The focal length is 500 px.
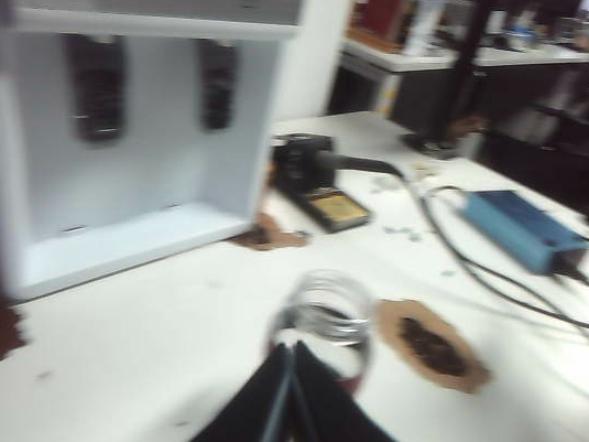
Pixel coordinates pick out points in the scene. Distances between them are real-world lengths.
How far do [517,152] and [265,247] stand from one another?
68.60 inches

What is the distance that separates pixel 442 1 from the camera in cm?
156.2

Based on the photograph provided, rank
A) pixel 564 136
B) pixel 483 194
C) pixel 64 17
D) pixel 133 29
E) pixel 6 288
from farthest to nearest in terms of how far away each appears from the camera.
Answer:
pixel 564 136
pixel 483 194
pixel 6 288
pixel 133 29
pixel 64 17

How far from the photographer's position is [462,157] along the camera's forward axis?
2.991 ft

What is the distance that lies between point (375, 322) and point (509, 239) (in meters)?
0.268

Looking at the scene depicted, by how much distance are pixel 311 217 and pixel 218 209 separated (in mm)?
124

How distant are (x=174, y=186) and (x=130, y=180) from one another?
0.177 ft

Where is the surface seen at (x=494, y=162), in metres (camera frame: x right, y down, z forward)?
(0.827, -0.240, 2.087)

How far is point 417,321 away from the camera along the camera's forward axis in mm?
480

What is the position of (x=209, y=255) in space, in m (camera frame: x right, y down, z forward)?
(-0.085, 0.034, 0.496)

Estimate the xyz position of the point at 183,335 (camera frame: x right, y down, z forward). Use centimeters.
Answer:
(-9.0, 9.3, 40.0)

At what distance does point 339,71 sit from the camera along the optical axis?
1.712 meters

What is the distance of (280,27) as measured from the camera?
1.349ft

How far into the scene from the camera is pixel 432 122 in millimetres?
893

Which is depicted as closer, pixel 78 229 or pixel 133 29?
pixel 133 29

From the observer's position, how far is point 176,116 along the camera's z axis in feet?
1.470

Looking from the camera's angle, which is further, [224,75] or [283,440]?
[224,75]

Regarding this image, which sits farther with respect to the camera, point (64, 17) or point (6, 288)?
point (6, 288)

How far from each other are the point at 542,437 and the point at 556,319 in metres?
0.178

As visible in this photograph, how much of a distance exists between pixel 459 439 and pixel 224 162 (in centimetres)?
32.6

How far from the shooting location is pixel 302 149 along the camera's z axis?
24.26 inches

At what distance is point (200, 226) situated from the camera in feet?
1.653

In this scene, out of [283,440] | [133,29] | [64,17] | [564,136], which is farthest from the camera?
[564,136]
